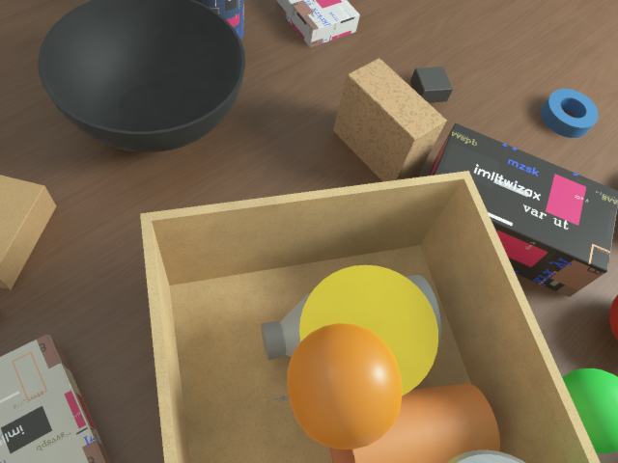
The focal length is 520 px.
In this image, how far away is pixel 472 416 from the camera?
1.237 feet

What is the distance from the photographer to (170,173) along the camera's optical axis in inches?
21.03

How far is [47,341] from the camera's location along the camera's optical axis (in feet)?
1.345

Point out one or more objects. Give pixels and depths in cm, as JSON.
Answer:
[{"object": "bowl", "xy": [143, 71], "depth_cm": 58.5}, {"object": "box", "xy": [537, 209], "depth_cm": 49.0}]

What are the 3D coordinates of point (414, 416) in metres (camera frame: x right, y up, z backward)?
(0.075, -0.130, -0.369)

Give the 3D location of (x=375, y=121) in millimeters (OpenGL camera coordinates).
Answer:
(65, 109, -516)

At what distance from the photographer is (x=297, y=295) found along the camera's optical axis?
19.01 inches

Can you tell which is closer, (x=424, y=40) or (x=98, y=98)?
(x=98, y=98)

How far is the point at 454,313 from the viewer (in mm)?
474

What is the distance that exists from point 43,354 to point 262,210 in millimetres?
203

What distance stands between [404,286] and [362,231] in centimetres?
7.7

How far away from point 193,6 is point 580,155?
470mm

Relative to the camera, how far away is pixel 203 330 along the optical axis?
456mm

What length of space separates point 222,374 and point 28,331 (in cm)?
16.8

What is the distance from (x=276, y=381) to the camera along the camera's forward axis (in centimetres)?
44.3

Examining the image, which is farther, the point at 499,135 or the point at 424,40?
the point at 424,40

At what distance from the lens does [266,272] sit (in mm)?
490

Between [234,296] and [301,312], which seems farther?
[234,296]
